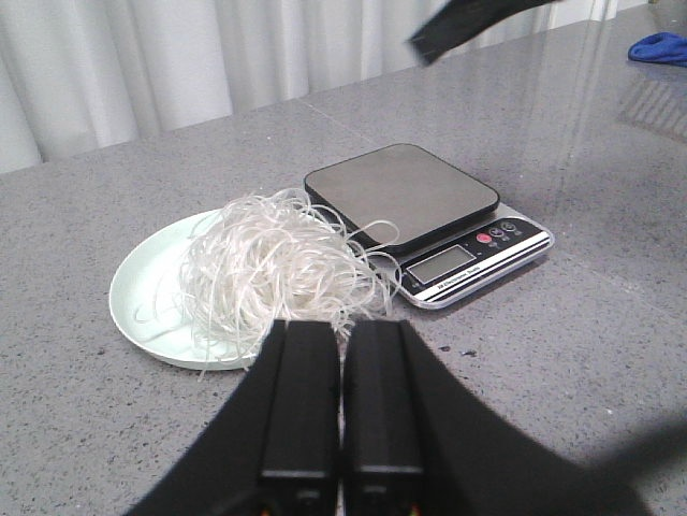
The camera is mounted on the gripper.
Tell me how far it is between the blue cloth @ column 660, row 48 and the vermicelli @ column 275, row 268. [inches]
31.7 in.

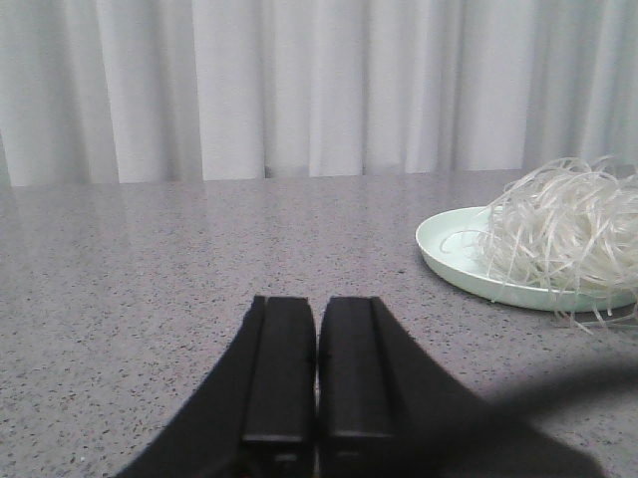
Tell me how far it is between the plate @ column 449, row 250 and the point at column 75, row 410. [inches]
11.9 in.

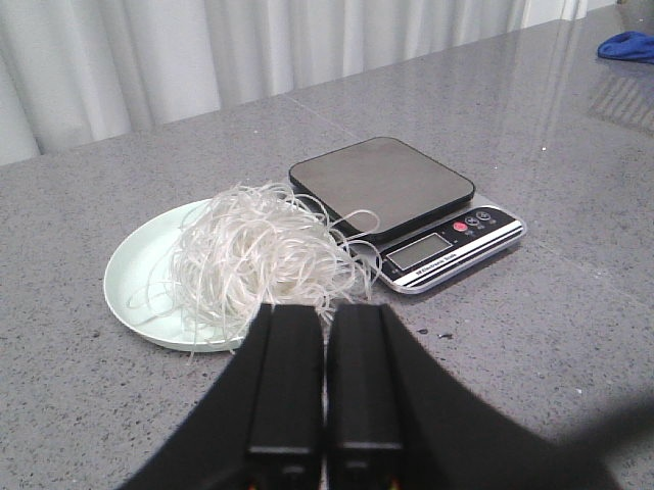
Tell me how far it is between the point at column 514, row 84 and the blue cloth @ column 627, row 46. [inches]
9.6 in.

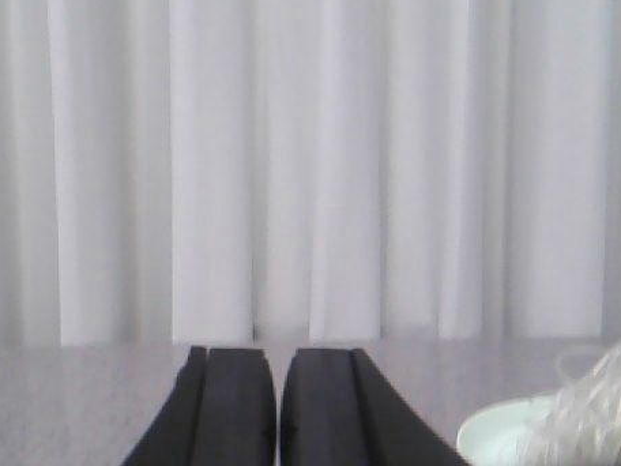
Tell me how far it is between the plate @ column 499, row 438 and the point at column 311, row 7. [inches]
18.3 in.

